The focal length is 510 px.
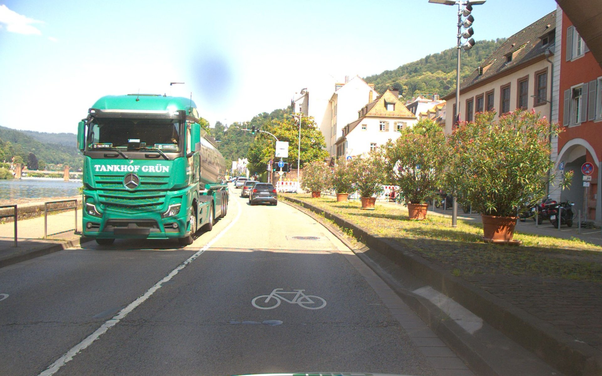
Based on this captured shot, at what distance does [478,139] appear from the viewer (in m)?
11.2

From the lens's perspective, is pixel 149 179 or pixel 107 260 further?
pixel 149 179

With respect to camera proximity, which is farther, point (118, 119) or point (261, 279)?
point (118, 119)

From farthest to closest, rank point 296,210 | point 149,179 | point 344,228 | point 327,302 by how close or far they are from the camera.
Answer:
point 296,210
point 344,228
point 149,179
point 327,302

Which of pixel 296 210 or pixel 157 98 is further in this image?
pixel 296 210

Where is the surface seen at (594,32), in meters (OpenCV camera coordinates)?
(3.17, -1.60, 5.56)

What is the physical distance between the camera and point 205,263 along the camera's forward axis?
10.0 m

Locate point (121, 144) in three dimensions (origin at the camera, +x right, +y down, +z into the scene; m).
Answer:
(-4.84, -1.02, 13.32)

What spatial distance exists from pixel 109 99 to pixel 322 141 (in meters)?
61.3

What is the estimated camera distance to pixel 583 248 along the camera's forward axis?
37.3ft

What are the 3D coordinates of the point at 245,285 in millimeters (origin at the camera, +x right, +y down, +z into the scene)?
(-940, 1502, 7949)

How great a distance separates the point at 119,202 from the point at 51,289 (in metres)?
4.56

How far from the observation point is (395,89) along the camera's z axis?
248 feet

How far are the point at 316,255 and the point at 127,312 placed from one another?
5.80m

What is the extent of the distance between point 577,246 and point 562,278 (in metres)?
5.67

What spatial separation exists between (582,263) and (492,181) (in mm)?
2667

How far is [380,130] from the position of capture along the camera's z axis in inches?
2787

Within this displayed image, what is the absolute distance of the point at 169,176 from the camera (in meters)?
12.0

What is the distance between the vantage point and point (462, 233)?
13556 millimetres

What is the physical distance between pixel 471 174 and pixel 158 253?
753 cm

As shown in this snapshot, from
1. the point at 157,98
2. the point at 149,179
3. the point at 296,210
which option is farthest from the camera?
the point at 296,210

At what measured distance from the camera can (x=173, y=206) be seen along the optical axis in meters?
12.1

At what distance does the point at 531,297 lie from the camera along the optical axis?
207 inches
